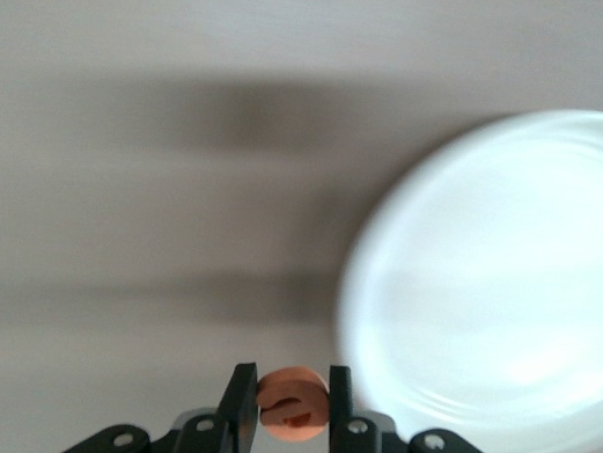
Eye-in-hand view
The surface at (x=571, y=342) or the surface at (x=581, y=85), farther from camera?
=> the surface at (x=571, y=342)
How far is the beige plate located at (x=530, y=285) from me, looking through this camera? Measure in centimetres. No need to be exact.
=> approximately 23 cm
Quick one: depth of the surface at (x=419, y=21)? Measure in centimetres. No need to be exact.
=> approximately 19 cm
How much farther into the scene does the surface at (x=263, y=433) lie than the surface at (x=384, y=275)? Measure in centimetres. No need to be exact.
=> approximately 4 cm
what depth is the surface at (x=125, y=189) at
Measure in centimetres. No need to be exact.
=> approximately 22 cm
